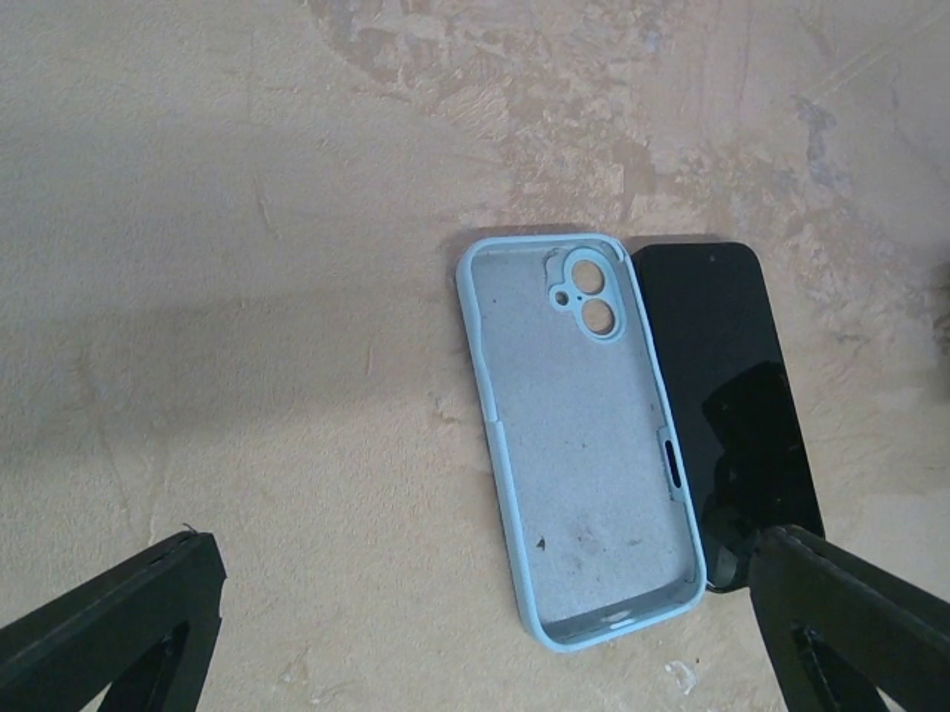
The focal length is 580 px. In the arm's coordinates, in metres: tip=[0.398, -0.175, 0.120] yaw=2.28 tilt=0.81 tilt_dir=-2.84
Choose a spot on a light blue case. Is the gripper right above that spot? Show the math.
Light blue case: at (598, 519)
Spot straight below the gripper: (365, 545)
Offset right in the image ≈ 0.087 m
Offset up in the image ≈ 0.007 m
Image right, in the arm's axes = (cos(yaw), sin(yaw)) = (cos(2.28), sin(2.28)) = (-0.651, 0.759)
Image up, in the arm's axes = (-sin(yaw), cos(yaw)) = (-0.759, -0.651)
Move = offset right × image right + offset up × image up = 0.087 × (-0.651, 0.759) + 0.007 × (-0.759, -0.651) = (-0.062, 0.061) m
New position = tip + move = (0.398, -0.175) + (-0.062, 0.061) = (0.336, -0.114) m
Distance to move = √((-0.062)² + 0.061²) = 0.087 m
Lined up (within 0.02 m)? 0.087 ≥ 0.02, so no
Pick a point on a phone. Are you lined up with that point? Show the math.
Phone: at (720, 359)
Spot straight below the gripper: (365, 545)
Offset right in the image ≈ 0.149 m
Offset up in the image ≈ 0.074 m
Image right, in the arm's axes = (cos(yaw), sin(yaw)) = (cos(2.28), sin(2.28)) = (-0.651, 0.759)
Image up, in the arm's axes = (-sin(yaw), cos(yaw)) = (-0.759, -0.651)
Move = offset right × image right + offset up × image up = 0.149 × (-0.651, 0.759) + 0.074 × (-0.759, -0.651) = (-0.153, 0.065) m
New position = tip + move = (0.398, -0.175) + (-0.153, 0.065) = (0.245, -0.110) m
Distance to move = √((-0.153)² + 0.065²) = 0.166 m
Lined up (within 0.02 m)? 0.166 ≥ 0.02, so no
